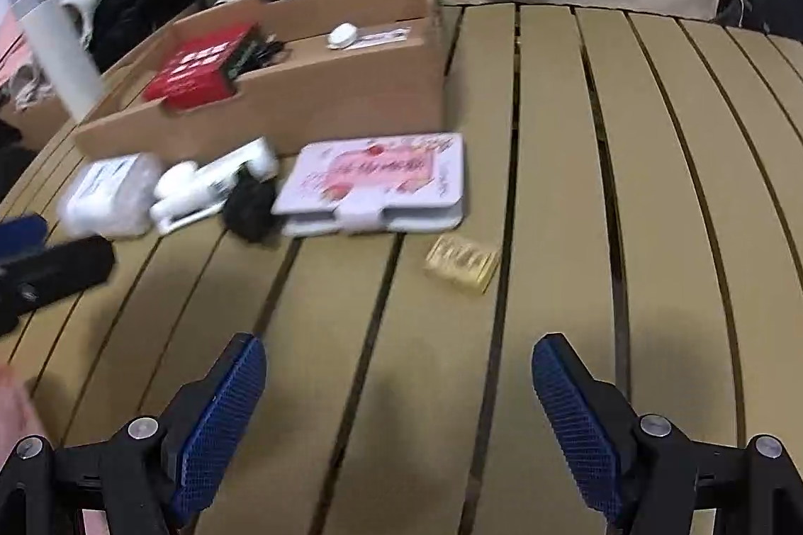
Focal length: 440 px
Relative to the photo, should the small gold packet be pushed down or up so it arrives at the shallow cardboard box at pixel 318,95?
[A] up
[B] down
A
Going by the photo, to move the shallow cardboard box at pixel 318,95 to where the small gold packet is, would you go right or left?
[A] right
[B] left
A
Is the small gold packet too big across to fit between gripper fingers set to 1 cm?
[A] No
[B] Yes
B
